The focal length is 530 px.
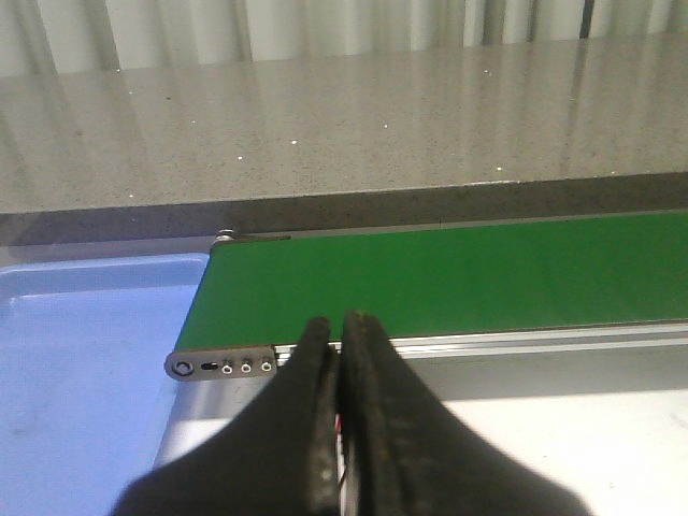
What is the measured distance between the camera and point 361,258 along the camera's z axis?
1.571ft

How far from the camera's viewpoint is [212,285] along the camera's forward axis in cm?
46.1

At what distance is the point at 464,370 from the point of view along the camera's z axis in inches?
17.62

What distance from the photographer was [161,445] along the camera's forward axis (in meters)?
0.38

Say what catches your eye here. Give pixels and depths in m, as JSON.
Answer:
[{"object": "blue tray", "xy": [86, 366], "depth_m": 0.483}]

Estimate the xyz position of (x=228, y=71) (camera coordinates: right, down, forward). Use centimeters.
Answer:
(-23.1, -32.2, 104.9)

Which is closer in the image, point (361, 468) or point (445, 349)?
point (361, 468)

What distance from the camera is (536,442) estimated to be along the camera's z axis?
0.39 m

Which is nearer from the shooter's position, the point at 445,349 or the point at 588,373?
the point at 445,349

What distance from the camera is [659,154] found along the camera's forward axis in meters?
0.56

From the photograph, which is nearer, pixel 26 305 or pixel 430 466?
pixel 430 466

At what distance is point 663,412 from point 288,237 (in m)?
0.35

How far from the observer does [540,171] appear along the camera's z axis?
552 mm

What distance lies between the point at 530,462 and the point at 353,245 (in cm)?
23.0

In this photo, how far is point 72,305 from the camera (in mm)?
564

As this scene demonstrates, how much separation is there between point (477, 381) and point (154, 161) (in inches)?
18.14

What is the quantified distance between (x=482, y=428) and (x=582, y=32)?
0.96 metres

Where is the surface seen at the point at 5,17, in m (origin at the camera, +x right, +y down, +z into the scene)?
(-0.688, -0.439, 1.075)
